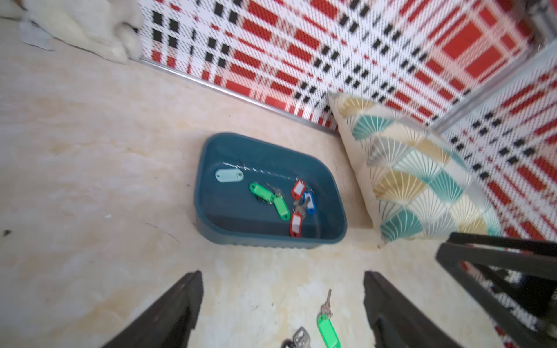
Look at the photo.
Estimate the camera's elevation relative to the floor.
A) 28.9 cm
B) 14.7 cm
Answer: A
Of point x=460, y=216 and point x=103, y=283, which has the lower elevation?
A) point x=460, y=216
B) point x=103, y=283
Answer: B
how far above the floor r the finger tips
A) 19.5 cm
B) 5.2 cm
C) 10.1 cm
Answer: A
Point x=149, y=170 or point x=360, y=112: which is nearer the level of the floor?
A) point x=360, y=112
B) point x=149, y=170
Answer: B
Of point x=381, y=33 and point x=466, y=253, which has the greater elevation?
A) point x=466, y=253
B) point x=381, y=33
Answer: B
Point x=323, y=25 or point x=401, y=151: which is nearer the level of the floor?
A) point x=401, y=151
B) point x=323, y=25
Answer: A
